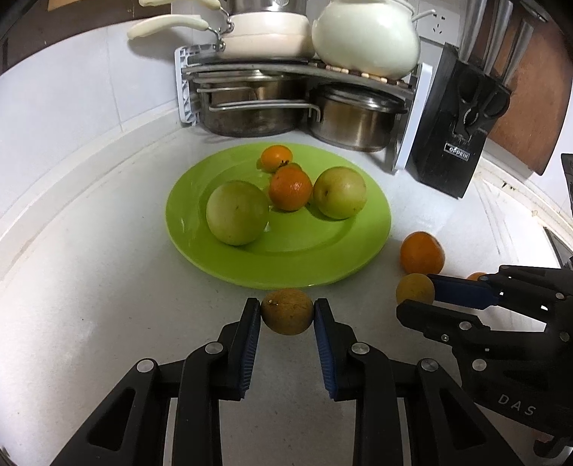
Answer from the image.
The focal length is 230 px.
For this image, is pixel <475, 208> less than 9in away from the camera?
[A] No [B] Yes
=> [A] No
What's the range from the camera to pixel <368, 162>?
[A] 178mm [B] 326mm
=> [B] 326mm
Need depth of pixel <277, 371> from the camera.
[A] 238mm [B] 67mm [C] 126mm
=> [C] 126mm
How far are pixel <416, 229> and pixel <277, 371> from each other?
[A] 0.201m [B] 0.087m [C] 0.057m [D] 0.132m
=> [A] 0.201m
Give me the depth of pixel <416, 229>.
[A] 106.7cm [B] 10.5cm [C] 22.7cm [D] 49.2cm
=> [C] 22.7cm
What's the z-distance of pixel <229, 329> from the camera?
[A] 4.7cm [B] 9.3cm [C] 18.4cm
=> [B] 9.3cm
